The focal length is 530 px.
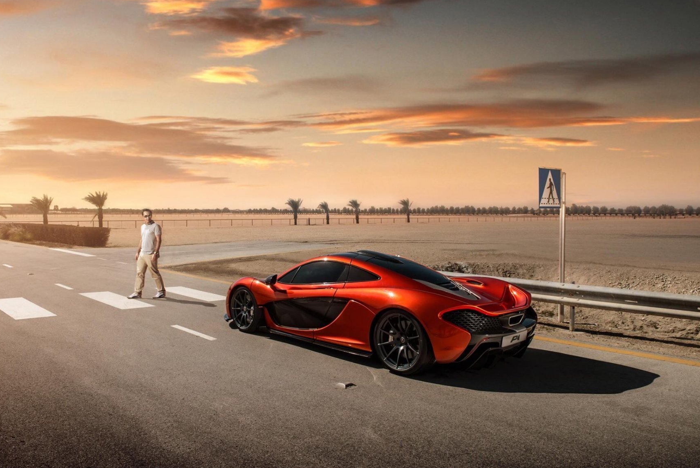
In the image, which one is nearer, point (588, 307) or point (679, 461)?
point (679, 461)

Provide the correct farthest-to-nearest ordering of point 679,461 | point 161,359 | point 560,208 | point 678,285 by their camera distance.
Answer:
point 678,285
point 560,208
point 161,359
point 679,461

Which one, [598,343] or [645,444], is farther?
[598,343]

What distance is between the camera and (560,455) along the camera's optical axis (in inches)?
162

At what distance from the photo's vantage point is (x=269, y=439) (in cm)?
433

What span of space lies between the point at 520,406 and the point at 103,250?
25065 millimetres

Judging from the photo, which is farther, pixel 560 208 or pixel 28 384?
pixel 560 208

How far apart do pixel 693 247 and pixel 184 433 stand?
31.4m

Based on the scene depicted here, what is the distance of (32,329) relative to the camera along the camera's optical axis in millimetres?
8589

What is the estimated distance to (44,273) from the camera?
16600 mm

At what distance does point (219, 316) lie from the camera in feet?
31.8

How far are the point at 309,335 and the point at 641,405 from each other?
3.83 metres

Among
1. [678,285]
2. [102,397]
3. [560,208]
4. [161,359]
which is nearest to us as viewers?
[102,397]

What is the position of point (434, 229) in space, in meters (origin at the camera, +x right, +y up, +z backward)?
(9.81, 0.54, -62.23)

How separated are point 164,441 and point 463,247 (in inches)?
1010

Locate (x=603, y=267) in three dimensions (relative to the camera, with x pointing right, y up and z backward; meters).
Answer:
(8.39, -1.12, -17.88)

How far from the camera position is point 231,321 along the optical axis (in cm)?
860

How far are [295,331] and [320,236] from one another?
115 ft

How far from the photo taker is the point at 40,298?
11.6 metres

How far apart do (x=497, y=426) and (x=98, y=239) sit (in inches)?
1257

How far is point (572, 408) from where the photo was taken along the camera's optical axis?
5.12 meters

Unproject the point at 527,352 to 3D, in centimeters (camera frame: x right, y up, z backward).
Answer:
(239, -160, -728)

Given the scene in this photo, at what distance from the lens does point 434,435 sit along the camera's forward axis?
14.7ft
